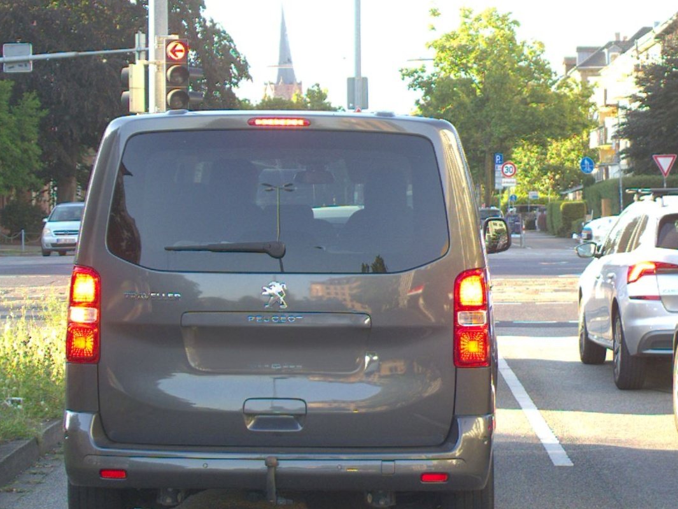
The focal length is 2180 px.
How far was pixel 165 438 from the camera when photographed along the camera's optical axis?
897 centimetres

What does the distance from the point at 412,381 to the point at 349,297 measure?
0.43m

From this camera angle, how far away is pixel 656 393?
17223 mm

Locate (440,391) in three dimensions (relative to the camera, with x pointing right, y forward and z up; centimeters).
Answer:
(41, 896, -56)

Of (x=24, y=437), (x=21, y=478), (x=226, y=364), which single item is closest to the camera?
(x=226, y=364)

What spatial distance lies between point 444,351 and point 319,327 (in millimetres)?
523

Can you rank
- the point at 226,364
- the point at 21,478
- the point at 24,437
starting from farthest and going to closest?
the point at 24,437, the point at 21,478, the point at 226,364

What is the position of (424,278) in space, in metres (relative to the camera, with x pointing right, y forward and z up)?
(0.35, 8.90, -0.10)

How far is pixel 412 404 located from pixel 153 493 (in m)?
1.12

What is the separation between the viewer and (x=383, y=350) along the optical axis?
29.4ft

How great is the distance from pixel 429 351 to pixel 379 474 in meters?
0.55

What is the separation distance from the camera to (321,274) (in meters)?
8.94

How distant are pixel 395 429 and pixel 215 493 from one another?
792mm

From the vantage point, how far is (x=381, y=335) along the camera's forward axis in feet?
29.2

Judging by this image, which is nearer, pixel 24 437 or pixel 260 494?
pixel 260 494

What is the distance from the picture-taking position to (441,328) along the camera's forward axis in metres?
8.93

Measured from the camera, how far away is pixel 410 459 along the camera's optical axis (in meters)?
8.87

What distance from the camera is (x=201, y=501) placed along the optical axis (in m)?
9.02

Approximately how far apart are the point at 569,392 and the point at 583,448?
3.94 meters

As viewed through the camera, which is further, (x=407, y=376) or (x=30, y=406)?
(x=30, y=406)

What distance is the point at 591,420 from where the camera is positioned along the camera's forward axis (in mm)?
15222

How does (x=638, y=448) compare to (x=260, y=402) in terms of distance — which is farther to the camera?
(x=638, y=448)

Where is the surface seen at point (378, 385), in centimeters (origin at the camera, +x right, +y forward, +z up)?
(16, 894, -53)
